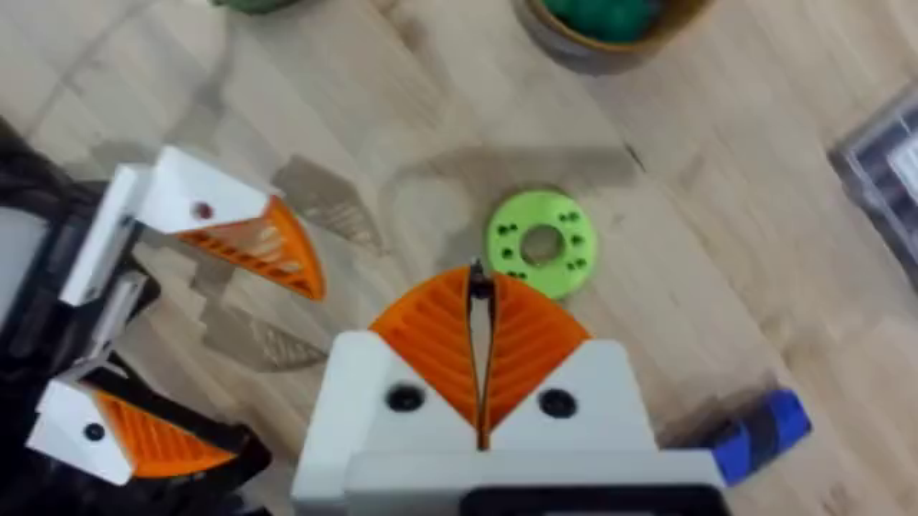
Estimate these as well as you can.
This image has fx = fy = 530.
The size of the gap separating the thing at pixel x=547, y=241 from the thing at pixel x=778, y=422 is 17.5 cm.
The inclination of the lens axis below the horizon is 78 degrees.
